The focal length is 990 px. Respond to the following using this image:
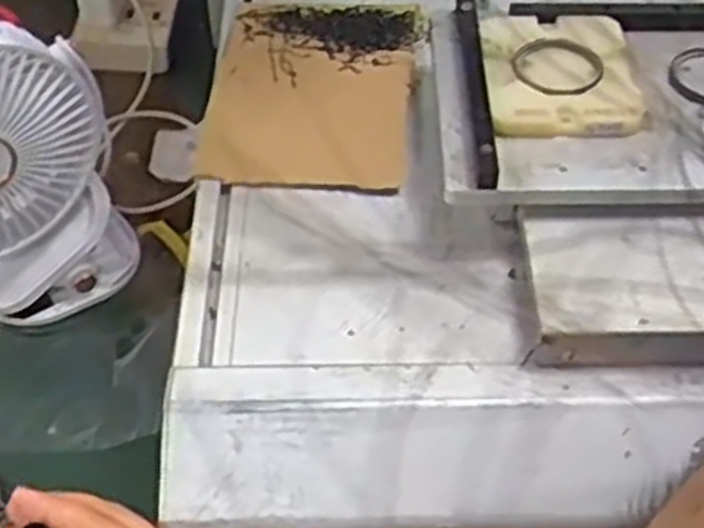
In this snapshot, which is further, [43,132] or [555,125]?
[43,132]

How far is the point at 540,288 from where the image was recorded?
44.8 cm

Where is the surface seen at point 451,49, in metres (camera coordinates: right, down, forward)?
(0.052, -0.113, 0.519)

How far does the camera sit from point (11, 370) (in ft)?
2.263

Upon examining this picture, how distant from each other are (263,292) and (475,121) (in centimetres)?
13.2

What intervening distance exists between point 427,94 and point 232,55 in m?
0.132

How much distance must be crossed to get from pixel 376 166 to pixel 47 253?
228mm

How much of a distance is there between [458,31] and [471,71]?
0.130 ft

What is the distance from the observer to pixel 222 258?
19.57 inches

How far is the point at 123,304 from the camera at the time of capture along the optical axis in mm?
686

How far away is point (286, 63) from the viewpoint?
1.912ft

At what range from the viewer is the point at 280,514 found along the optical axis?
1.411 feet

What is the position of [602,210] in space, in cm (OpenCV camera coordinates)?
(11.9, -2.5, 46.5)

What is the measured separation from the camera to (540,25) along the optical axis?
20.65 inches

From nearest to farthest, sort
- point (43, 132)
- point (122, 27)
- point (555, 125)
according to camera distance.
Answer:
point (555, 125)
point (43, 132)
point (122, 27)

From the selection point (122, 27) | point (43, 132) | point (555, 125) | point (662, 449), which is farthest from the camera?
point (122, 27)

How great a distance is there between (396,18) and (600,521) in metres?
0.325

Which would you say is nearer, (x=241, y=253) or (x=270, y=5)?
(x=241, y=253)

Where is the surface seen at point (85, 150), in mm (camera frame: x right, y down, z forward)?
(-164, -70, 615)

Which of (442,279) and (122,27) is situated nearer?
(442,279)

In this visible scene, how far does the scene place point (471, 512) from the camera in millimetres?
430

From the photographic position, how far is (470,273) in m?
0.490

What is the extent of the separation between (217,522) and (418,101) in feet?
0.827
